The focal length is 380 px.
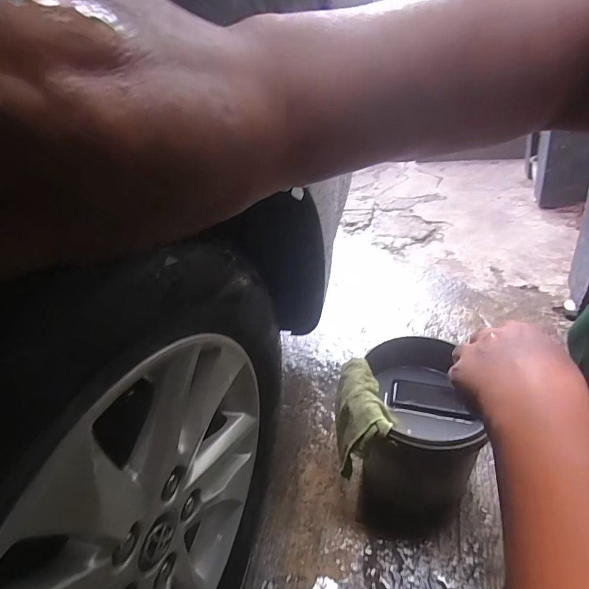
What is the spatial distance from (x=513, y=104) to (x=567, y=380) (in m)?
0.180

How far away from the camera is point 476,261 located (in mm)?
1426

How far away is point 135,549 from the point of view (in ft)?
1.175

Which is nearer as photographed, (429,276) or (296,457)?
(296,457)

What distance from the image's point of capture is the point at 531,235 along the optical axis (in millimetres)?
1601

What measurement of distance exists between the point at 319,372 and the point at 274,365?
0.399 meters

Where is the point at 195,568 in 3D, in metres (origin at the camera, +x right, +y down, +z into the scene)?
(-0.136, 0.375, 0.526)

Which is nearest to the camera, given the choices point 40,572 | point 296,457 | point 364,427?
point 40,572

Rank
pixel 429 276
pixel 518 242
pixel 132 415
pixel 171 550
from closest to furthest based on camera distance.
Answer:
pixel 132 415, pixel 171 550, pixel 429 276, pixel 518 242

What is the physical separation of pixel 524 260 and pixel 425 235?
39.0 cm

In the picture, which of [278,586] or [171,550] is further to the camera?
[278,586]

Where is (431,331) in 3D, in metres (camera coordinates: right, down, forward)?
(0.380, 0.102, 1.069)

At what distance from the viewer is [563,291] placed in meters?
1.223

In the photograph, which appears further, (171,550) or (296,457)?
(296,457)

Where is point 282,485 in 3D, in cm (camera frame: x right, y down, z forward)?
(-2.3, 37.3, 75.0)

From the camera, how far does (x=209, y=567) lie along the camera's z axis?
0.538m

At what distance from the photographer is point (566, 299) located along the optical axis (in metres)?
1.204

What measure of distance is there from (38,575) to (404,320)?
39.02 inches

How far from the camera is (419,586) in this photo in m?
0.596

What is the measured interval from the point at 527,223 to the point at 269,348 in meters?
1.663

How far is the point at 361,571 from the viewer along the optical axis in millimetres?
622

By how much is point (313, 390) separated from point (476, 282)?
2.404ft

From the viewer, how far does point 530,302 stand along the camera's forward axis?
1164 mm
